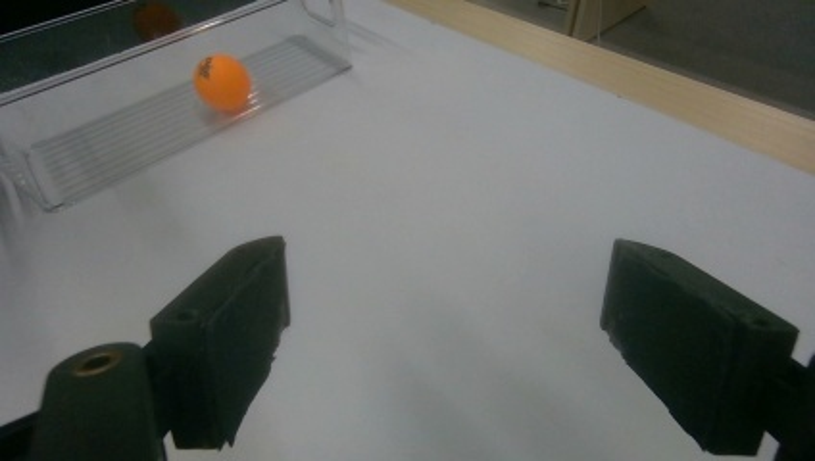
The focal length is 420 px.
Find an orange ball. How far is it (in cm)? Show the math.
Location: (222, 81)
Opposite edges: (222, 54), (222, 110)
Apparent span = 110 - 54 = 56 px
True span: about 4.0 cm
Distance from the camera = focal length * true span / apparent span = 420 * 4.0 / 56 = 30.0 cm
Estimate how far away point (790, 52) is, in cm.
151.5
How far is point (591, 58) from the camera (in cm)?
39.4
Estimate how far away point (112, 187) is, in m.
0.28
